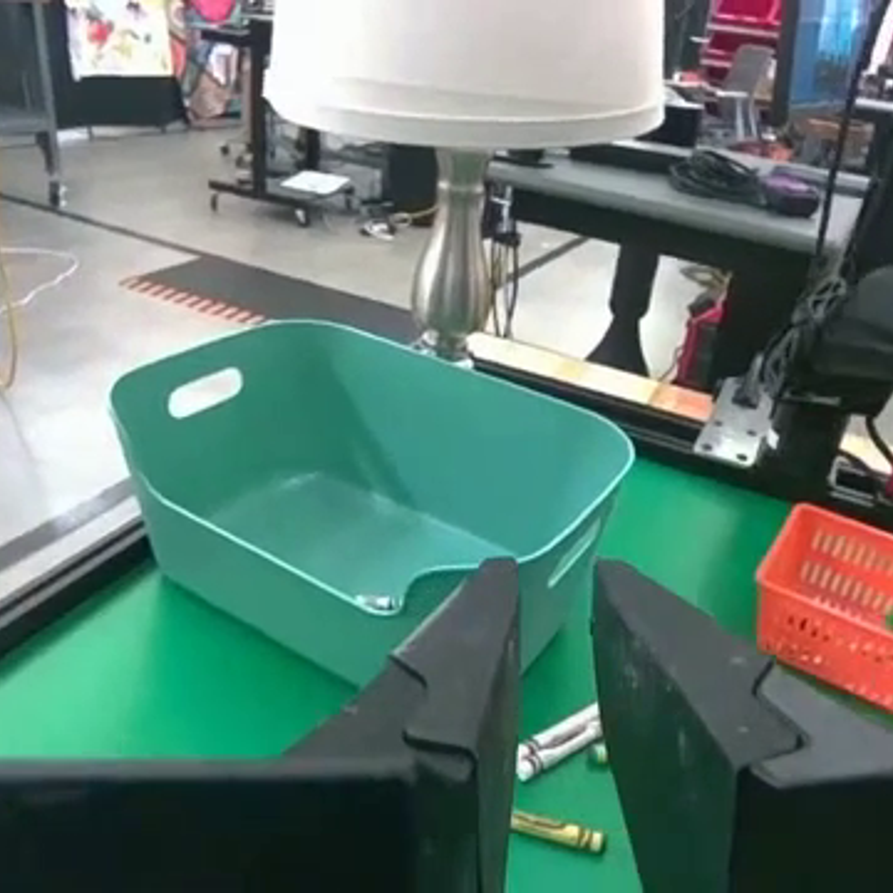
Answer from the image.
The yellow crayon seen at [569, 834] is positioned to the gripper's right.
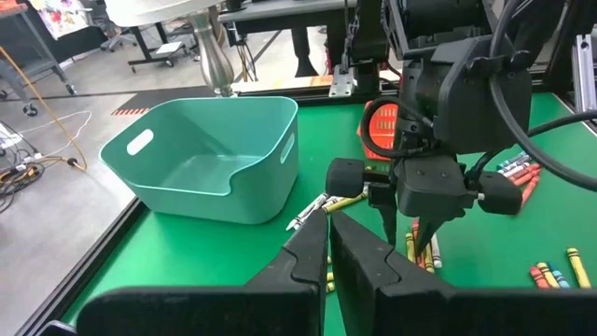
The yellow-green crayon seen at [409, 234] is positioned to the gripper's right.
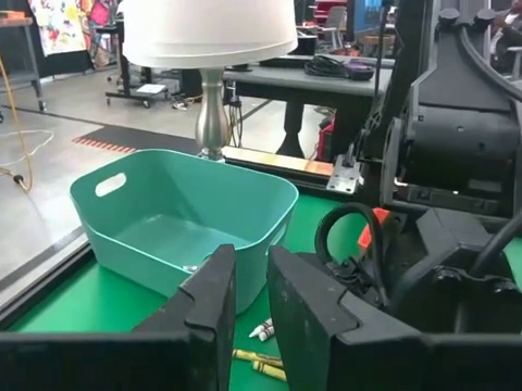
The yellow crayon seen at [262, 367] is positioned to the gripper's right.
